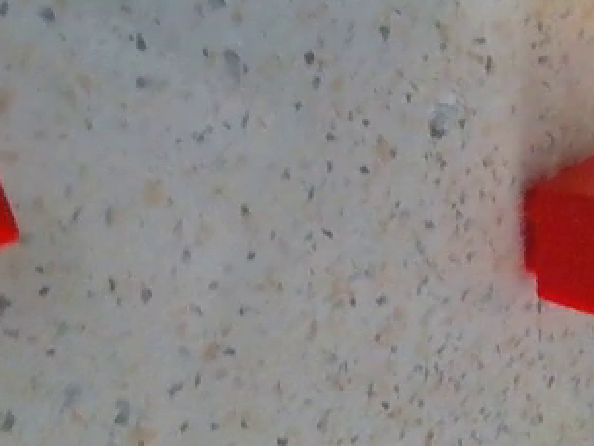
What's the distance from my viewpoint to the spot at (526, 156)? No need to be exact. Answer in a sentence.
From the lens, the spot at (526, 156) is about 192 mm away.
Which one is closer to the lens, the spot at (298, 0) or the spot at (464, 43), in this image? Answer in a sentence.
The spot at (298, 0) and the spot at (464, 43) differ in depth, and the closer of them is the spot at (298, 0).
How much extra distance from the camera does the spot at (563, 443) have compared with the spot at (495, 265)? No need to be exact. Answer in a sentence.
Along the optical axis, the spot at (563, 443) is offset behind the spot at (495, 265) by 46 mm.
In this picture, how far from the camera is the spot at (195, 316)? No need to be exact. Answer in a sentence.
The distance between the lens and the spot at (195, 316) is 133 mm.
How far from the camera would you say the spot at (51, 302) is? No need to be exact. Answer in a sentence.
The z-distance from the camera to the spot at (51, 302) is 115 mm.
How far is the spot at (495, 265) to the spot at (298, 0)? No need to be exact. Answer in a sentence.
A straight line from the spot at (495, 265) to the spot at (298, 0) would be 90 mm long.
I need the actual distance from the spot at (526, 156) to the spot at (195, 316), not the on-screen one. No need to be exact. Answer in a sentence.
A string stretched from the spot at (526, 156) to the spot at (195, 316) would measure 101 mm.
